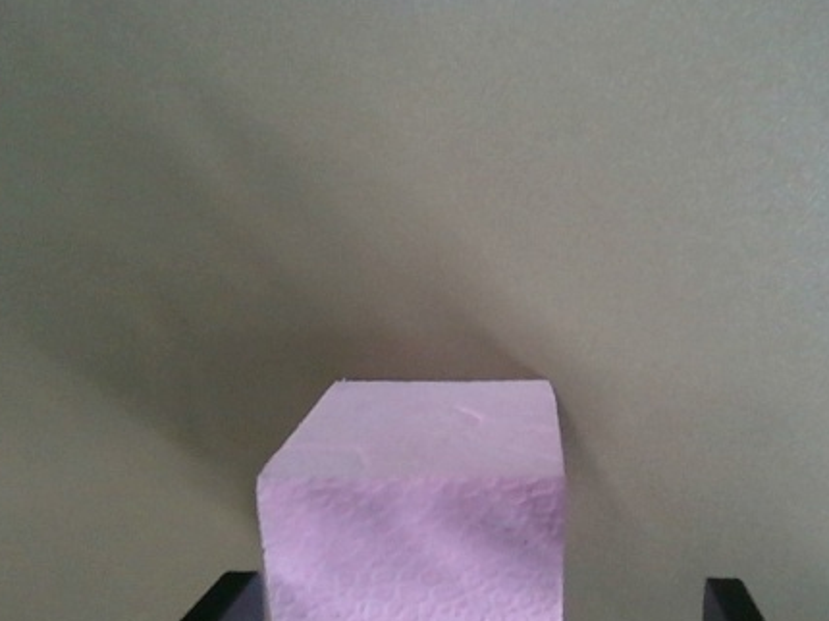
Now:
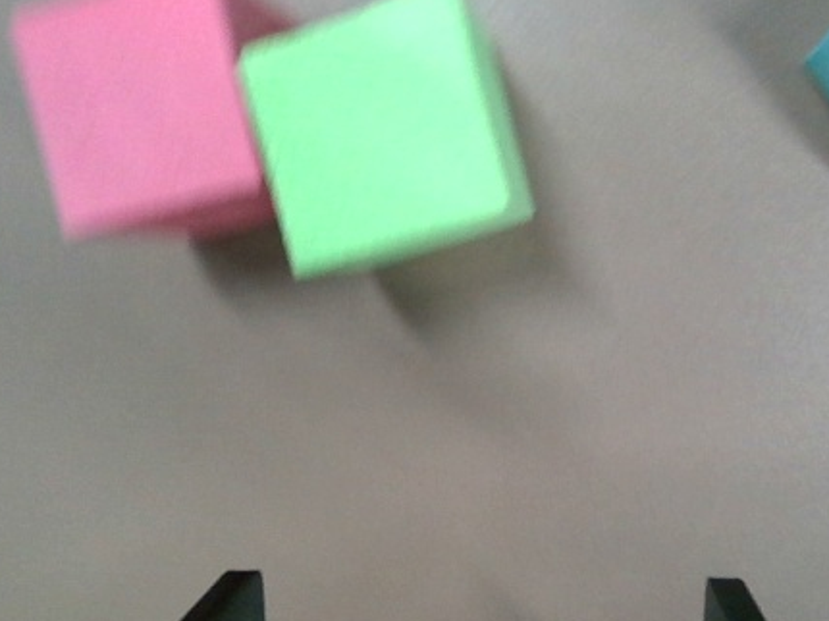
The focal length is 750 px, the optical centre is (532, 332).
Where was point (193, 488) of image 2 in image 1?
out of view
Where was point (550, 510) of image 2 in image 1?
out of view
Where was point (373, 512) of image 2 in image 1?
out of view
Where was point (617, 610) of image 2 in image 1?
out of view
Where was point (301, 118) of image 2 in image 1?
out of view
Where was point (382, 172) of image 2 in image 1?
out of view
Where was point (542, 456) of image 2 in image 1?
out of view
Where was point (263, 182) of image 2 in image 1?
out of view
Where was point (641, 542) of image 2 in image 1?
out of view
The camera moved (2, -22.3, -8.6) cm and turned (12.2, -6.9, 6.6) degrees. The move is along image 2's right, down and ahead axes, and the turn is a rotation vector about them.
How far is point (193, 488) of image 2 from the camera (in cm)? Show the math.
In image 1: out of view, so can't triangulate
Depth by eye ≈ 27.3 cm
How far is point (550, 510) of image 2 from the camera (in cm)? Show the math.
In image 1: out of view, so can't triangulate
Depth by eye ≈ 25.7 cm
